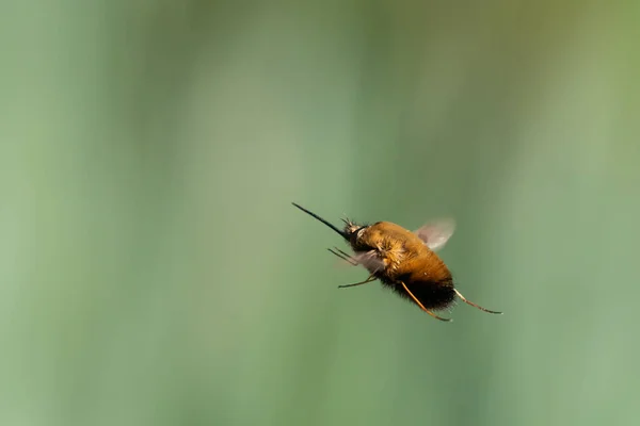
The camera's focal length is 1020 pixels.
Prompt: How far does the surface at (483, 248) lie from the point of view of this shot? Reply in plain English.
Response: Looks like 123 mm.

Prompt: Which is nearest the camera out of the bee fly and the surface at (291, 2)? Reply in plain English.
Response: The bee fly, by the look of it.

Prompt: Depth estimate for the surface at (150, 85), please. Reply in plain English.
Response: The depth is 107 mm.

Prompt: If I'm looking through this camera, how far away is the surface at (532, 1)? Reply in plain English.
Response: 125 mm.

Prompt: I need the actual distance from the bee fly at (403, 260) to the surface at (483, 248), not the on-screen one. Reply in plain English.
Response: Close to 35 mm.

